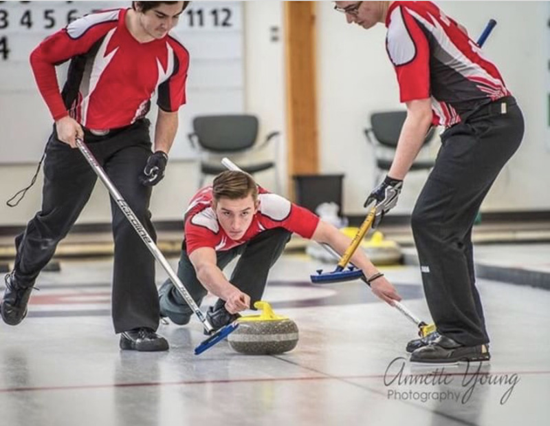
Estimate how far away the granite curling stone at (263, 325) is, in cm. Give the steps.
Opposite edges: (227, 335), (299, 335)
True size ≈ 23.6 cm
Size in pixels = 299 − 227 = 72 px
Focal length ≈ 2260 px
Distance from the camera = focal length × true size / size in pixels = 2260 × 23.6 / 72 = 740.8 cm
